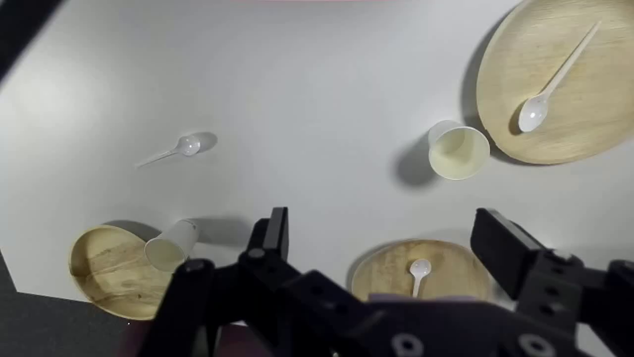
- how far away is the cup located at [173, 245] from the camera in this shot
Measure in mm.
- Roughly 609 mm from the viewpoint.
- Say which is more distant from the camera: the spoonless plate located at [113, 268] or the loose spoon located at [188, 145].
- My answer is the spoonless plate.
- Distance of the spot at [514, 24] from the lens, in mm?
- Roughly 464 mm.
- Okay, how far behind the spot at [514, 207] does the spot at [85, 318] sit, in mm?
- Roughly 1456 mm.
- Depth estimate for the spot at [405, 305], please. Measure in mm.
- 85 mm from the camera.
- How far off is the spot at [595, 84] from whoever took this picture, in mm?
- Looks like 485 mm.
- Tell me the distance between the camera and the spot at [285, 87]. Measure in mm.
- About 553 mm from the camera.
- The spot at [561, 181] is how far from the camera, in mm?
- 547 mm.
